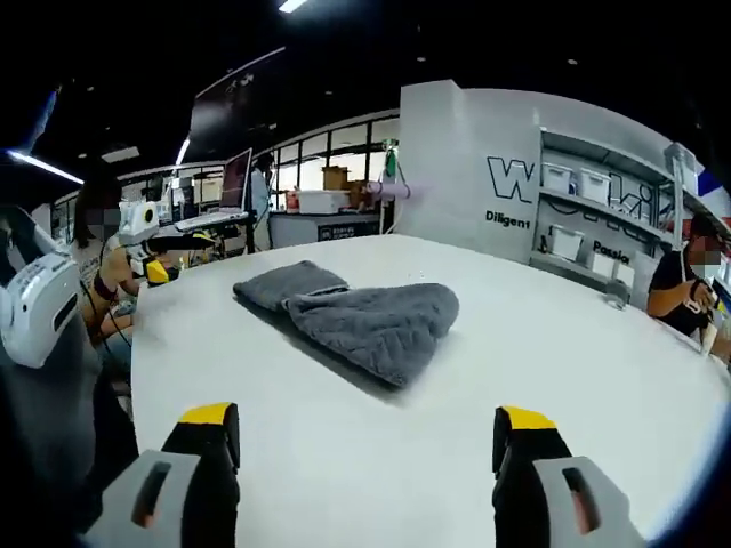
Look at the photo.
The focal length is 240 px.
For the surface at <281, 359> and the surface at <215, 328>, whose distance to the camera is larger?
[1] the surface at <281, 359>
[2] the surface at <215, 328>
2
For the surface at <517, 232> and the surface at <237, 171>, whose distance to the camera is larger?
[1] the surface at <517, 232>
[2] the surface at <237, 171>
1
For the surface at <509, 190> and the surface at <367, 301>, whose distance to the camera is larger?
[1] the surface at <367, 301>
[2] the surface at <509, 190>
2
